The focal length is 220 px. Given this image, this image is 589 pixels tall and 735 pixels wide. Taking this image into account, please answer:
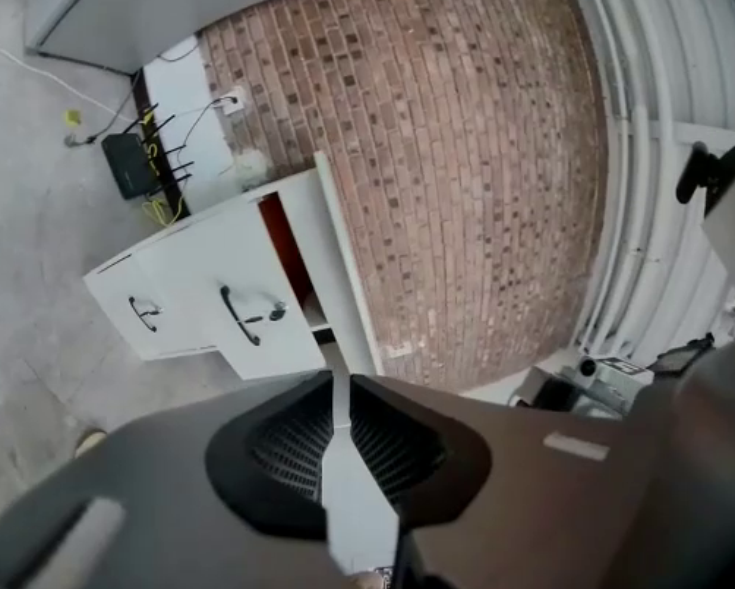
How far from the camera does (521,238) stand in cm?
117.2

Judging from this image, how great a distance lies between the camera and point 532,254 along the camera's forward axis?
4.108 feet

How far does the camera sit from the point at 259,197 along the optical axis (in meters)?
0.370

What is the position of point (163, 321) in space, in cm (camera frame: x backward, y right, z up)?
(-50.2, -60.1, -9.8)

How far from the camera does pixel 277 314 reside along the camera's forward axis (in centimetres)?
53.0

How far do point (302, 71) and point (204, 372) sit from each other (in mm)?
1343

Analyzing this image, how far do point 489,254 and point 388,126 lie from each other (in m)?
0.888

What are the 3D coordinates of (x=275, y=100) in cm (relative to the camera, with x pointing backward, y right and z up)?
(-64.1, -35.1, 77.5)

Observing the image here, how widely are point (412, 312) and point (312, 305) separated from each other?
0.905 meters

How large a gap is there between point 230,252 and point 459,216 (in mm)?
1045

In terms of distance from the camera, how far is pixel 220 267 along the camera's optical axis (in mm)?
439

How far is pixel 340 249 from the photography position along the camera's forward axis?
1.549 ft

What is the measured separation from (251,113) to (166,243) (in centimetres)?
68.5

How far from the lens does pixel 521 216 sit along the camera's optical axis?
42.88 inches

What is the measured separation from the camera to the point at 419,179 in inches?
36.52

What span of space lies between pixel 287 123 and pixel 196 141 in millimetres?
408

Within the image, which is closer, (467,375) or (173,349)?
(173,349)

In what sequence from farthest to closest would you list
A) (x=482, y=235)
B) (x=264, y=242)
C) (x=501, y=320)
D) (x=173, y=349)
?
(x=501, y=320) > (x=482, y=235) > (x=173, y=349) > (x=264, y=242)

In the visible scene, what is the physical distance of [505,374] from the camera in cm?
202.1

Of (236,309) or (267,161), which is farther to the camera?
(267,161)

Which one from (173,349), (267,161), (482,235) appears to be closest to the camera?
(173,349)

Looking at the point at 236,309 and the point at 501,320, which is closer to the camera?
the point at 236,309

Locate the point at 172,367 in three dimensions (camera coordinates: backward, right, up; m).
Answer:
(-0.640, -0.724, -0.297)
